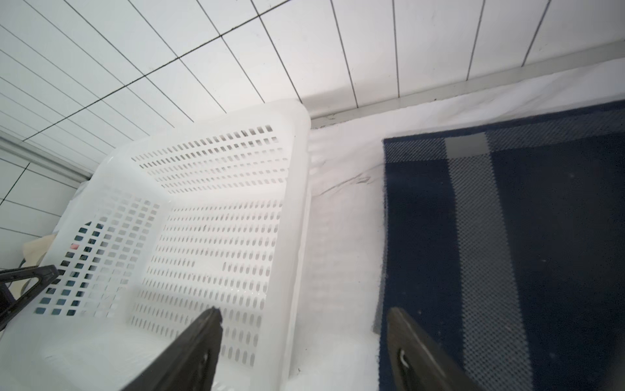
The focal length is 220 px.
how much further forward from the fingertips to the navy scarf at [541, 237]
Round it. Approximately 7 cm.
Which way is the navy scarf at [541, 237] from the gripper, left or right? For the navy scarf at [541, 237], it's right.
